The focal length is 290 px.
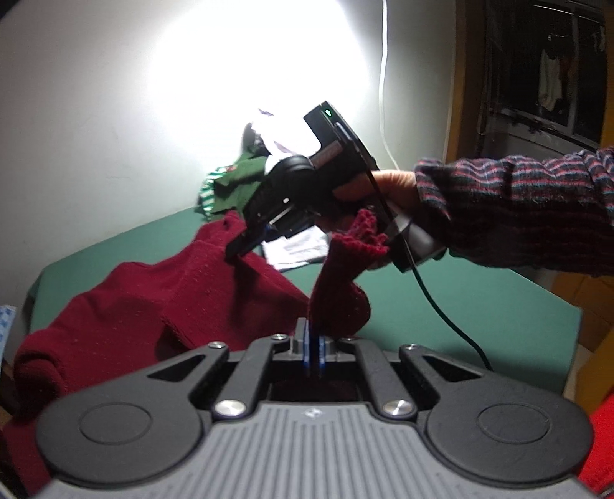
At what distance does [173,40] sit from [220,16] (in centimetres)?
13.4

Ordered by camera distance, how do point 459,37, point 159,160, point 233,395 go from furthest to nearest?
1. point 459,37
2. point 159,160
3. point 233,395

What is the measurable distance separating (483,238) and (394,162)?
100.8cm

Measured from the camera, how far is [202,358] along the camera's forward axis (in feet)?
0.279

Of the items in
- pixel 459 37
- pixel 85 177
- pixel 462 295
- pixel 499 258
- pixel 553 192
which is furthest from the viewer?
pixel 459 37

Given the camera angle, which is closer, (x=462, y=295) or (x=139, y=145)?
(x=462, y=295)

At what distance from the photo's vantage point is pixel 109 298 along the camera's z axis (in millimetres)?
342

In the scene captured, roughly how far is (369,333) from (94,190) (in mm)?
628

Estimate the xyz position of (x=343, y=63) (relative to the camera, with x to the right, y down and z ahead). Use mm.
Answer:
(84, -602, 780)

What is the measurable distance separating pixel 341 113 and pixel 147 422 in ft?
3.171

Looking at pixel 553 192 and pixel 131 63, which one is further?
pixel 131 63

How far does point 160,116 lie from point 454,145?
1.426 meters

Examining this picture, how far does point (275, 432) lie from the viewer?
0.168 feet

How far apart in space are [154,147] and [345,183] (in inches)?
20.82

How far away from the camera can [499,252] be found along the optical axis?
23.3 centimetres

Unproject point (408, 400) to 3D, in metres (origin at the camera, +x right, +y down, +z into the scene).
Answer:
(0.022, 0.037, 0.062)

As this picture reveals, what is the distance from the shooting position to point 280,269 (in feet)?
1.457

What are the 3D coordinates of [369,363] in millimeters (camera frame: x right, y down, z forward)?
(16, 35, 83)

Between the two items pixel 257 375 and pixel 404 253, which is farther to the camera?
pixel 404 253

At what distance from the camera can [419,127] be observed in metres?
1.171

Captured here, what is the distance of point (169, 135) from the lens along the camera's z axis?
1.850ft

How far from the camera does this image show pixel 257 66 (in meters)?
0.621

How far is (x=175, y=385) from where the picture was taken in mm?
63
